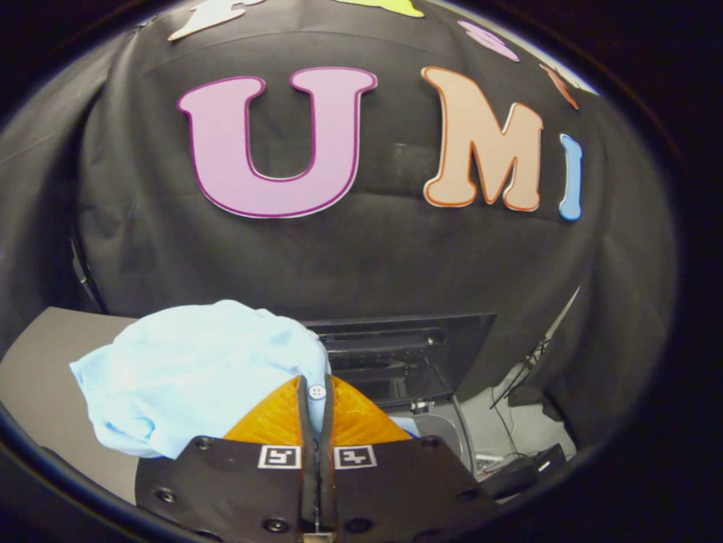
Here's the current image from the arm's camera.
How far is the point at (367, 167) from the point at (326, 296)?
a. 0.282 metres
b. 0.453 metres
a
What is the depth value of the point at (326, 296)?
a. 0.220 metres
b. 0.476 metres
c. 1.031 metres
b
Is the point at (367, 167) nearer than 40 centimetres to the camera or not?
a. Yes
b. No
a
